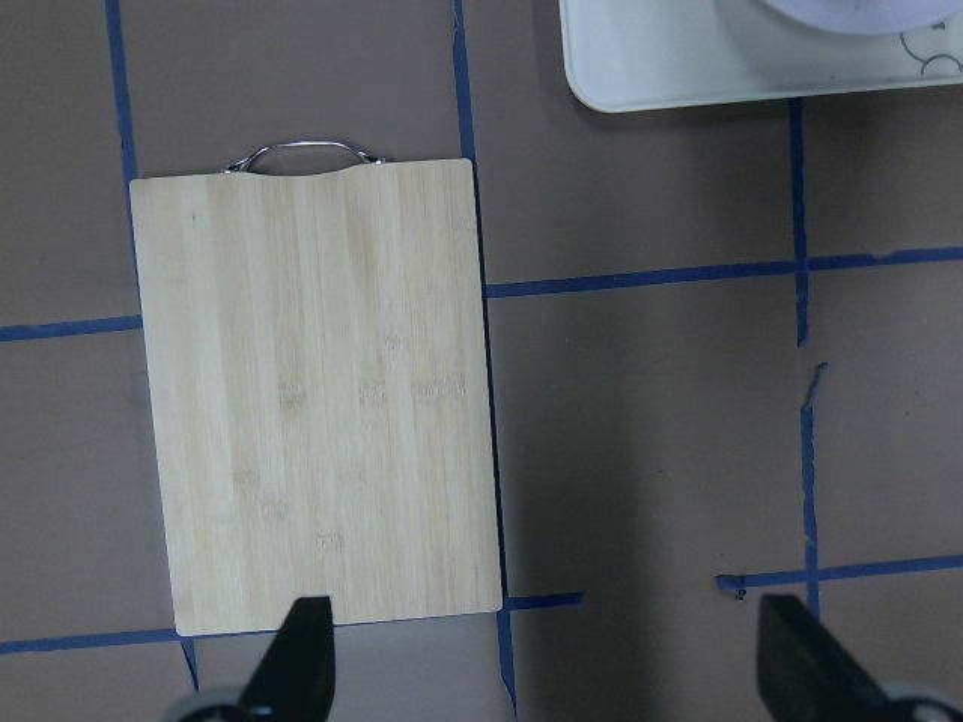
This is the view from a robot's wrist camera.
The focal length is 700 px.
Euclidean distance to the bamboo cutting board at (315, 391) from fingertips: 37 centimetres
